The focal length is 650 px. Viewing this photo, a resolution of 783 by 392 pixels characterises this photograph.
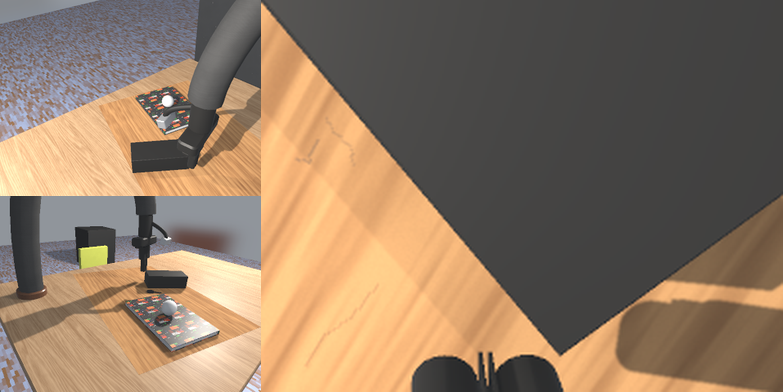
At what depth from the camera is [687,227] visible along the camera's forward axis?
0.116 meters

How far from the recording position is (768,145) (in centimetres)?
11.5

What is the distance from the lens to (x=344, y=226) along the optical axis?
0.516 ft

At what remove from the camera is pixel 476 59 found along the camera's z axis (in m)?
0.104
